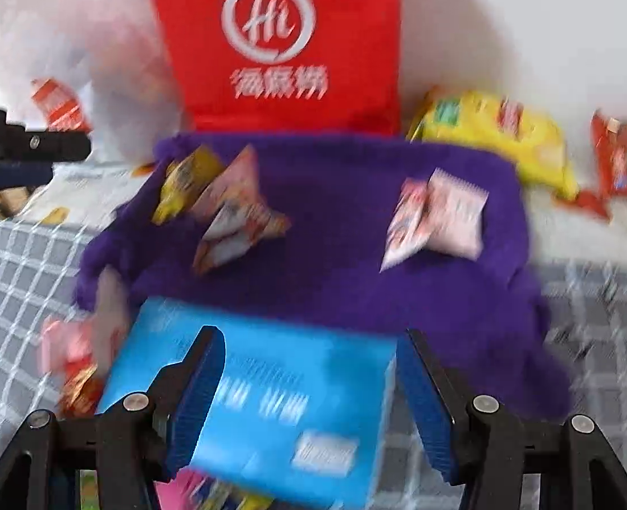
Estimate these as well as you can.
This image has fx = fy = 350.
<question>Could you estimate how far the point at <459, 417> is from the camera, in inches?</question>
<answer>~2.8 in.</answer>
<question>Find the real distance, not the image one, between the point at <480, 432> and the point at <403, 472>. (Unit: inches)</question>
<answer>~5.5 in.</answer>
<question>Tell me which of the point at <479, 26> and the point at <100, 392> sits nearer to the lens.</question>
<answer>The point at <100, 392>.</answer>
